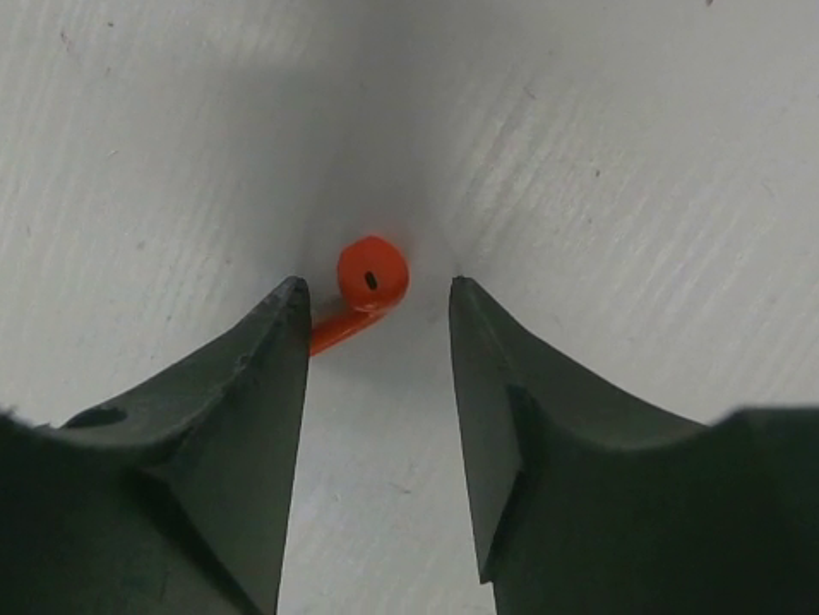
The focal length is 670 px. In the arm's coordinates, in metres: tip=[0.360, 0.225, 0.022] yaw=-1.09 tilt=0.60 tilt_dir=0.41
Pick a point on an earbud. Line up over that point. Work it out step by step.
Earbud: pixel (374, 274)
Spot straight below the gripper: (379, 287)
Error right in the picture ≈ -0.002 m
Error up in the picture ≈ 0.003 m
Picture right, in the arm's axes = (cos(yaw), sin(yaw)) = (cos(-1.09), sin(-1.09)) = (0.462, -0.887)
Picture up, in the arm's axes = (-sin(yaw), cos(yaw)) = (0.887, 0.462)
Move = error right × picture right + error up × picture up = -0.002 × (0.462, -0.887) + 0.003 × (0.887, 0.462) = (0.002, 0.003) m
Target = tip + move = (0.360, 0.225) + (0.002, 0.003) = (0.362, 0.228) m
Length of the move = √(0.002² + 0.003²) = 0.004 m
Lined up already (within 0.02 m)? 0.004 < 0.02, so yes
